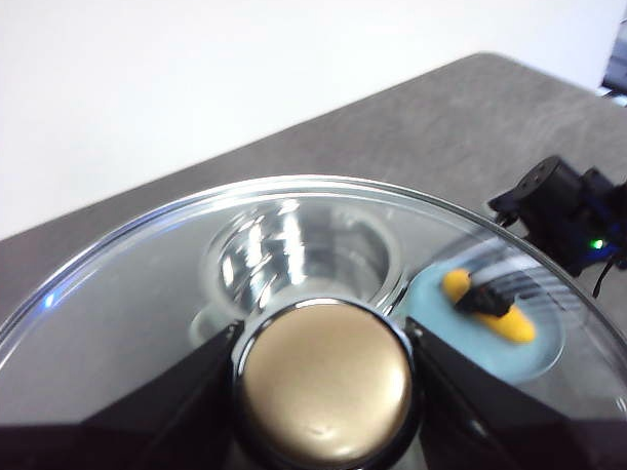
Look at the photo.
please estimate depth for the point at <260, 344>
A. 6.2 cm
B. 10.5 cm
B. 10.5 cm
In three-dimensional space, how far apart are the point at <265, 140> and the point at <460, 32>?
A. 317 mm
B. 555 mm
B. 555 mm
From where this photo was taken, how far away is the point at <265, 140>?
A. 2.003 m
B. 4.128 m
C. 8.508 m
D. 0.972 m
D. 0.972 m
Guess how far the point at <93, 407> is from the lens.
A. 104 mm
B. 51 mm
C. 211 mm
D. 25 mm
C. 211 mm
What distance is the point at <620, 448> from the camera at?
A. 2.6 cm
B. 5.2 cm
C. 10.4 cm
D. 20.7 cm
B. 5.2 cm
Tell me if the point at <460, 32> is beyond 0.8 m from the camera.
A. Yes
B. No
A. Yes
